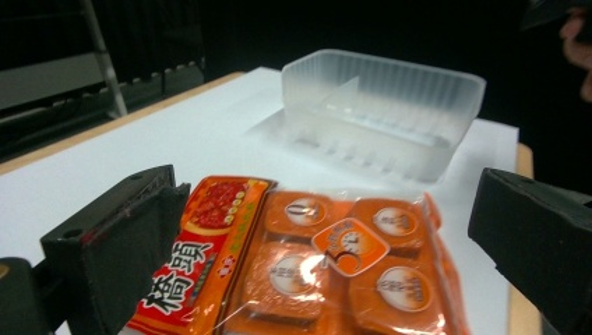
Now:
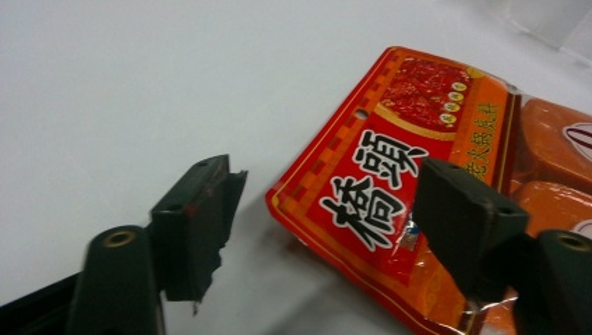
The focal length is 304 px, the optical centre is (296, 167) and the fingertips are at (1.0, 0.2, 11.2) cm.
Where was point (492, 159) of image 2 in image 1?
[244, 238]
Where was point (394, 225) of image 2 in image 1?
[185, 295]
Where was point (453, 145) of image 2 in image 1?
[227, 235]
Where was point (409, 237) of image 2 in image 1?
[191, 299]
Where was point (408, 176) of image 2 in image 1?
[197, 263]
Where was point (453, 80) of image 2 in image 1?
[237, 191]
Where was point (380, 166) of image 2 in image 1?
[181, 263]
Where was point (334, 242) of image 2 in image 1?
[141, 317]
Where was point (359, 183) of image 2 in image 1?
[167, 277]
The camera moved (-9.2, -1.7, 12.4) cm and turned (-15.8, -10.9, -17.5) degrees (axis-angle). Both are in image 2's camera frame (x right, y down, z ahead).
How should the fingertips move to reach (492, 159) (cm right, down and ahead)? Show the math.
Same point in image 1: (244, 238)
Lens distortion: small
Corrected for the turn = (244, 238) rotated by (15.8, 10.9, 17.5) degrees = (297, 144)
Shift in x = 297 - 492 = -195 px
Pixels from centre = 297 - 296 = 1 px
Depth = (focal length · move right - pixels from centre · move ahead) / shift = (304 · (-9.2) - 1 · 12.4) / (-195) = (-2796.8 - 12.4) / (-195) = -2809.2 / (-195) = 14.4 cm
Right of the camera = (x - centre x) · depth / focal length = (492 - 296) · 14.4 / 304 = 9.3 cm
Down from the camera = (y - centre y) · depth / focal length = (159 - 167) · 14.4 / 304 = -0.4 cm
From the fingertips = (right, down, depth) - fingertips = (9.3, -0.4, 14.4) - (1.0, 0.2, 11.2) = (8.3, -0.6, 3.2) cm
Is that point where the fingertips would close? no
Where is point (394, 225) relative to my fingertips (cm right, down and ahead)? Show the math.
Same point in image 1: (185, 295)
Lens distortion: small
Corrected for the turn = (185, 295) rotated by (15.8, 10.9, 17.5) degrees = (234, 175)
Shift in x = 234 - 394 = -160 px
Pixels from centre = 234 - 296 = -62 px
Depth = (focal length · move right - pixels from centre · move ahead) / shift = (304 · (-9.2) - (-62) · 12.4) / (-160) = (-2796.8 - (-768.8)) / (-160) = -2028 / (-160) = 12.7 cm
Right of the camera = (x - centre x) · depth / focal length = (394 - 296) · 12.7 / 304 = 4.1 cm
Down from the camera = (y - centre y) · depth / focal length = (225 - 167) · 12.7 / 304 = 2.4 cm
From the fingertips = (right, down, depth) - fingertips = (4.1, 2.4, 12.7) - (1.0, 0.2, 11.2) = (3.1, 2.2, 1.5) cm
Is that point where the fingertips would close? no
